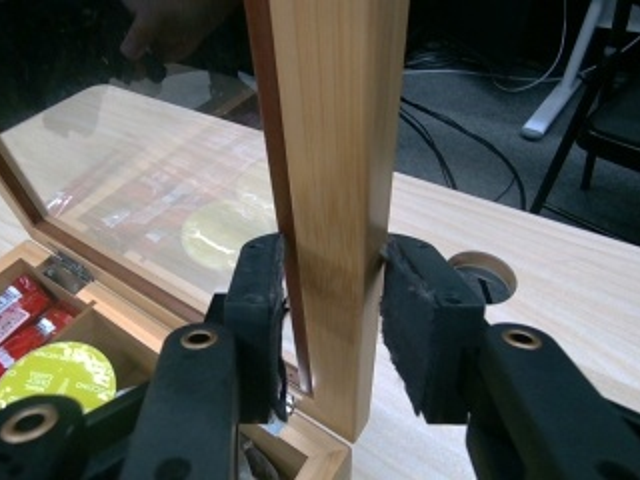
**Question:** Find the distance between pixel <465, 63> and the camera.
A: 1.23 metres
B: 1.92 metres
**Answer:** B

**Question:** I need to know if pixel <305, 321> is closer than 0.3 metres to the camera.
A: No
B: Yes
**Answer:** B

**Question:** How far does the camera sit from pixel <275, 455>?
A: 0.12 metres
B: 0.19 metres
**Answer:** B

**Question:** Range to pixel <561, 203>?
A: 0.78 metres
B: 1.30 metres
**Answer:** B

